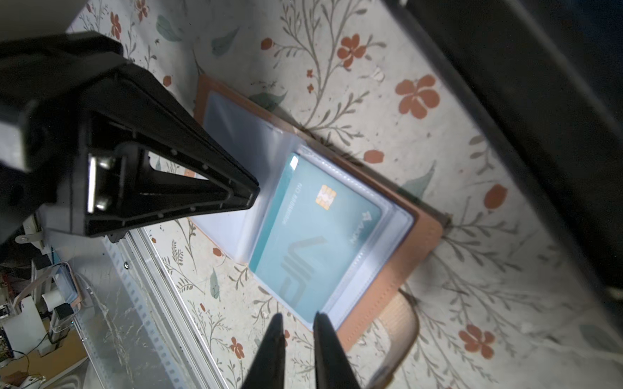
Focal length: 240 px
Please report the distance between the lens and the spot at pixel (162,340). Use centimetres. ~29.0 centimetres
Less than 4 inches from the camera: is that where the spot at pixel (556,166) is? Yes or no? yes
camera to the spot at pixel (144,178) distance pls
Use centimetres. ~12.6 centimetres
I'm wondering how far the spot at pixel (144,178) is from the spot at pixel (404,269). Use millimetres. ~142 millimetres
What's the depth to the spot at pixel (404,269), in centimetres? ~11.4 centimetres
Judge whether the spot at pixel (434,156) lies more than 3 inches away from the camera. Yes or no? yes
